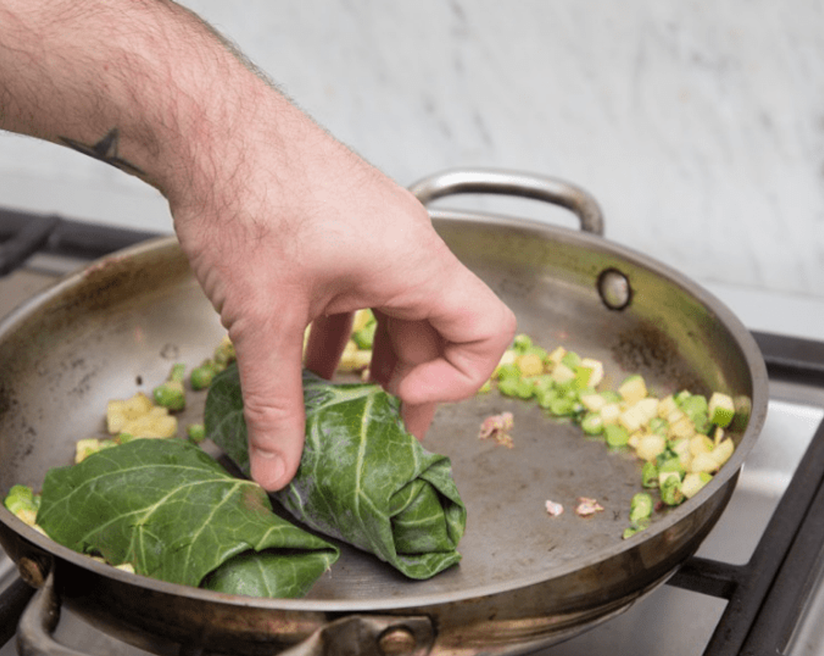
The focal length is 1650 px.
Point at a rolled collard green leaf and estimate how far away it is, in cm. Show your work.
Pixel: (181, 520)
Edge pixels: (44, 481), (329, 565)
Apparent size = √((329 - 44)² + (565 - 481)²) = 297 px
Physical size ≈ 12.4 cm
Distance from the camera = focal length × physical size / apparent size = 1650 × 12.4 / 297 = 68.9 cm
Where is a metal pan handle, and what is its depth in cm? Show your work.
Pixel: (512, 188)
Edge pixels: (412, 185), (600, 208)
Apparent size = √((600 - 412)² + (208 - 185)²) = 189 px
Physical size ≈ 9.4 cm
Distance from the camera = focal length × physical size / apparent size = 1650 × 9.4 / 189 = 82.1 cm
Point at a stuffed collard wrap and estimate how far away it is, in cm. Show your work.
Pixel: (357, 472)
Edge pixels: (217, 378), (456, 541)
Apparent size = √((456 - 217)² + (541 - 378)²) = 289 px
Physical size ≈ 12.4 cm
Distance from the camera = focal length × physical size / apparent size = 1650 × 12.4 / 289 = 70.8 cm
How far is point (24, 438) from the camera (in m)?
0.789
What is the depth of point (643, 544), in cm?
61.9
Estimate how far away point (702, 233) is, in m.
0.941
